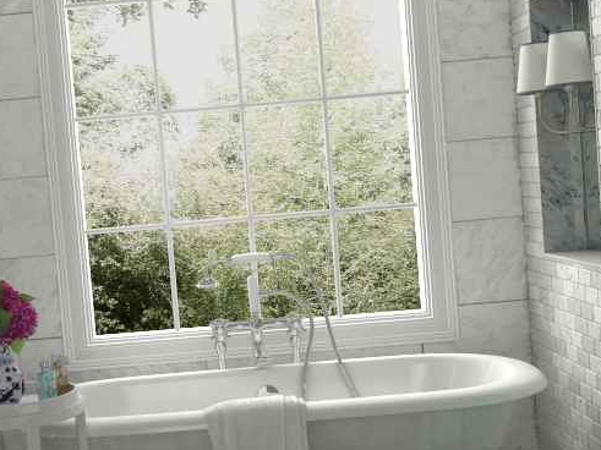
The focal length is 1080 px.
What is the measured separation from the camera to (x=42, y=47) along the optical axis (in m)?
4.86

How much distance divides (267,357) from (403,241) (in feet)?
18.9

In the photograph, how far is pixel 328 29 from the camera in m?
10.1

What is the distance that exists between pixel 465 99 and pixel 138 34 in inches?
216

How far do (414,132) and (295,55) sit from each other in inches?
204

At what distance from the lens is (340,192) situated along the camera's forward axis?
10177 mm

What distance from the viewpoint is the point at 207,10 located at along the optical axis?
9.97m

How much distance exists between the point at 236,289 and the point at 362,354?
5119 mm

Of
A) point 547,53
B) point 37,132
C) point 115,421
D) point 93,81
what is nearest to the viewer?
point 115,421

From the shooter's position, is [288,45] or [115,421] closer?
[115,421]

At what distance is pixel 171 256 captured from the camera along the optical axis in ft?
16.4

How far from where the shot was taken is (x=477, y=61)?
506 cm

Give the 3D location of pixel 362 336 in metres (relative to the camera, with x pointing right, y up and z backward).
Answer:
(0.28, -0.52, -5.07)

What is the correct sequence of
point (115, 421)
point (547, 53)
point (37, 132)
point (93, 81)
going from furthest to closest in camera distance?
point (93, 81) → point (37, 132) → point (547, 53) → point (115, 421)

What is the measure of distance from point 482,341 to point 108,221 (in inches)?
218

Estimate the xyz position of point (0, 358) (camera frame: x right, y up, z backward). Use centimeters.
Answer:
(-106, -47, -373)

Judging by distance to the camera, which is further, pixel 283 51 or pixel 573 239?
pixel 283 51

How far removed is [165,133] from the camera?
999 centimetres

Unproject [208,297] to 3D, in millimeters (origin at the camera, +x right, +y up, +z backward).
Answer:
(-858, -680, -10097)

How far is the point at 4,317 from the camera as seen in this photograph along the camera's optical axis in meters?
3.63

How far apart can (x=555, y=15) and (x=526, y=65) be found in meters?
0.36

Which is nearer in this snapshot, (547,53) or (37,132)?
(547,53)

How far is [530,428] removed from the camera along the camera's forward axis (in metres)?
5.17
